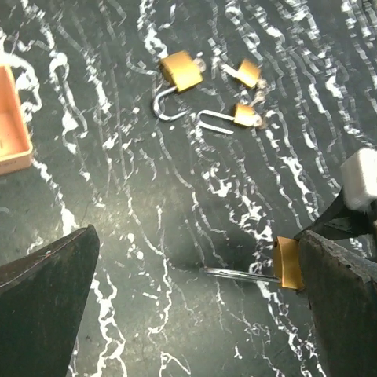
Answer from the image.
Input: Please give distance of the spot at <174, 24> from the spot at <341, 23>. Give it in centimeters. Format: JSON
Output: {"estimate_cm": 36}
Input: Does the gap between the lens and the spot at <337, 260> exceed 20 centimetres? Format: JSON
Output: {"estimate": false}
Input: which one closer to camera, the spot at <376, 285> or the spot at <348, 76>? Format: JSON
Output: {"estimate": "spot at <376, 285>"}
